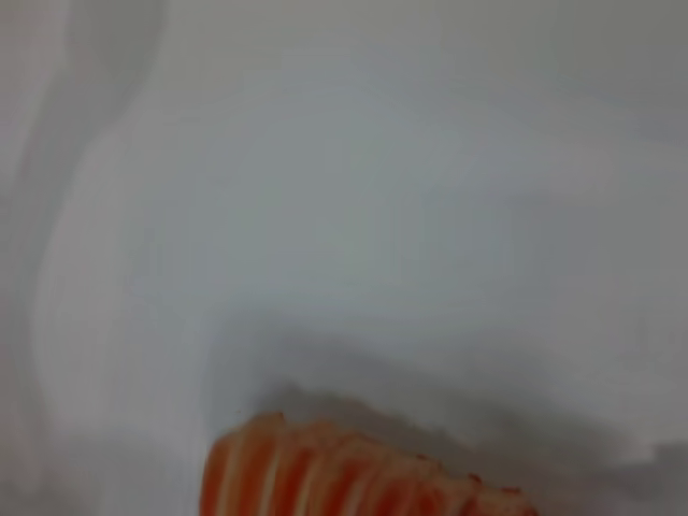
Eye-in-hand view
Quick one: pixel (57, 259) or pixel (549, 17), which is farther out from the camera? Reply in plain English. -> Between pixel (549, 17) and pixel (57, 259), the object deeper in the scene is pixel (57, 259).
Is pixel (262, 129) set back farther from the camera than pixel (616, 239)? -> yep
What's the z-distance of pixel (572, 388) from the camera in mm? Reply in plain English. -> Seen from the camera, pixel (572, 388) lies at a depth of 196 millimeters.
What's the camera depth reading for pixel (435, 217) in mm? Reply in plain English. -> By my estimate, pixel (435, 217) is 229 millimeters from the camera.
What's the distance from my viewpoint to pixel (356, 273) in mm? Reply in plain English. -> Pixel (356, 273) sits 250 millimeters from the camera.
